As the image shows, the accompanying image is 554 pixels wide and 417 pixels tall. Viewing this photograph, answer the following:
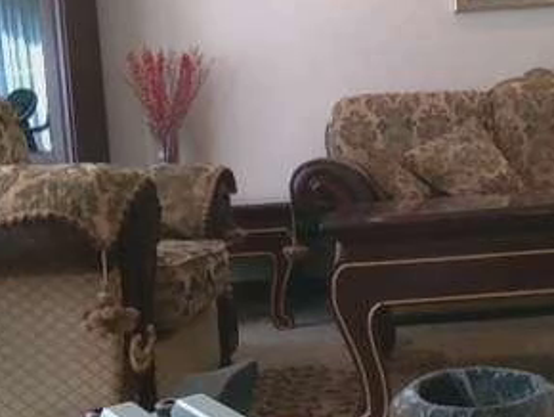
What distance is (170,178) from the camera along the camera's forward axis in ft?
7.881

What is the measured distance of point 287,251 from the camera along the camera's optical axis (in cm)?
295.3

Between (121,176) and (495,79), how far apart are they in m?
2.652

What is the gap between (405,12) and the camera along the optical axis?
370.7 cm

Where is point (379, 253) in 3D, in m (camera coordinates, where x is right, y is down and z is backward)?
(0.235, 0.102, -1.699)

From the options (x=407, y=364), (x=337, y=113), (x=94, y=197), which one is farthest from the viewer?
(x=337, y=113)

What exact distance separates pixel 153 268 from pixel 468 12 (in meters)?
2.530

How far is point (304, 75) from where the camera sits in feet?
12.467

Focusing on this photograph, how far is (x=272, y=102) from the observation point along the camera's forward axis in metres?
3.832

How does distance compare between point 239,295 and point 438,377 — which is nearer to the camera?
point 438,377

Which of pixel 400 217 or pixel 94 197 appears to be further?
pixel 400 217

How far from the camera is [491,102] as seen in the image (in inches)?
134.42

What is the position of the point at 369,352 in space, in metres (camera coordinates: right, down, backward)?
(0.213, 0.327, -1.697)

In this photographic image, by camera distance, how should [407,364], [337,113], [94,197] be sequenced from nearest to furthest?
[94,197]
[407,364]
[337,113]

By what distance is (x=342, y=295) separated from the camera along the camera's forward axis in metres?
1.717

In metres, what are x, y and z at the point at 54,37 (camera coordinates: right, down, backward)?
(-0.983, -0.770, -3.561)

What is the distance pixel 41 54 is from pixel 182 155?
31.35 inches

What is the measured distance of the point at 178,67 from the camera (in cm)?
383.7

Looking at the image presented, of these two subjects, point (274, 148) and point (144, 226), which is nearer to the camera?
point (144, 226)

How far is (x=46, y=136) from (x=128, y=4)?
81.8 cm

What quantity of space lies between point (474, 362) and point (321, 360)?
0.509 metres

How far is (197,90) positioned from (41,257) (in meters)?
2.490

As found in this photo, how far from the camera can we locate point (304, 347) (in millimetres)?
2696
